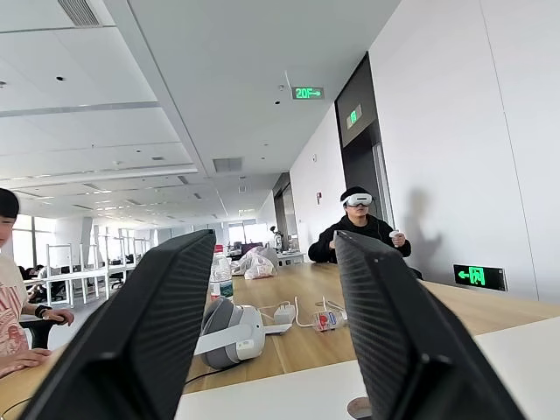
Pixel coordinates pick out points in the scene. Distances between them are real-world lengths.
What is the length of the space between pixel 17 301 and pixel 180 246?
1071mm

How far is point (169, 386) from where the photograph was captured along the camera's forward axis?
64 millimetres

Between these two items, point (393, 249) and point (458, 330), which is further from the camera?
point (393, 249)

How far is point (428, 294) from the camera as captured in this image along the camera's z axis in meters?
0.061

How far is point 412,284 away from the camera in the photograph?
0.063 metres

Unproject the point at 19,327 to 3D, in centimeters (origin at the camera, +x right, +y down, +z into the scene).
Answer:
(-77.6, 30.7, 77.0)

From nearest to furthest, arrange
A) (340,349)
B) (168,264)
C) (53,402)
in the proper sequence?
(53,402) → (168,264) → (340,349)

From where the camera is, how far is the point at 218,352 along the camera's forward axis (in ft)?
1.533

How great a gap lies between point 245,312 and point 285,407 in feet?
0.686

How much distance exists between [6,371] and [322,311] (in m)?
0.768

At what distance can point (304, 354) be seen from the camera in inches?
20.13

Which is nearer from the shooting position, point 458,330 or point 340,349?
point 458,330

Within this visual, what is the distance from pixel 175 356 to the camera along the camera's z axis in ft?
0.221

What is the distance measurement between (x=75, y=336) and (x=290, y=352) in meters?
0.536

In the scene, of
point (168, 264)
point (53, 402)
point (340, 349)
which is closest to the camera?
point (53, 402)

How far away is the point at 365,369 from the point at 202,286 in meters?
0.054

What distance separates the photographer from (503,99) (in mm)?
1196

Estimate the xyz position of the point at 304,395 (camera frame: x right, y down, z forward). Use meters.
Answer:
(0.031, 0.246, 0.381)

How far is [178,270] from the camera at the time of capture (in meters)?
0.070

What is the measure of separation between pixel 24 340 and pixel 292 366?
83.7 cm

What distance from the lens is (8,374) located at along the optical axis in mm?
568

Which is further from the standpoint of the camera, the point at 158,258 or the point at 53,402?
the point at 158,258

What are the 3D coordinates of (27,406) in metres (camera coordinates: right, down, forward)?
(-0.042, 0.030, 0.042)
